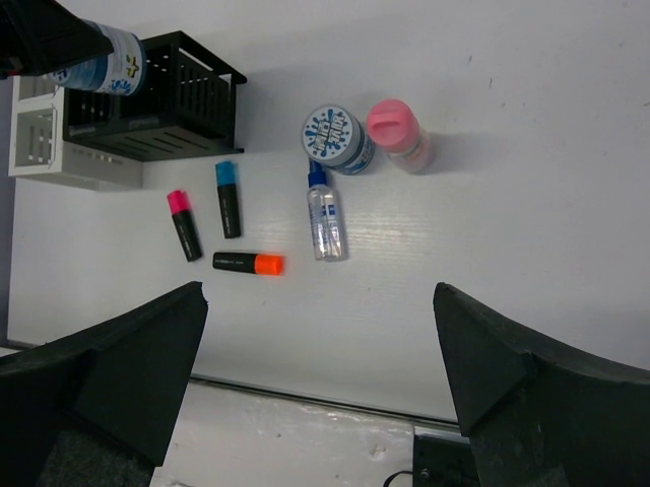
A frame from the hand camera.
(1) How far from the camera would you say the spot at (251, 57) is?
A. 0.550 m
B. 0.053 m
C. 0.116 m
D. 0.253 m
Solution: A
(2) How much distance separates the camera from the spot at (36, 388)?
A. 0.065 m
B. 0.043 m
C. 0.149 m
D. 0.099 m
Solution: A
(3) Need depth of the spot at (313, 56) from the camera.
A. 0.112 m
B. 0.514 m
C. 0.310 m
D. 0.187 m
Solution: B
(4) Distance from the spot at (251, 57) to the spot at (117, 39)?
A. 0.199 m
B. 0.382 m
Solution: A
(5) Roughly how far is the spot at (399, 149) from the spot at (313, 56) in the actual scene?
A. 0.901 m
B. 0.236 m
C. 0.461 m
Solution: B
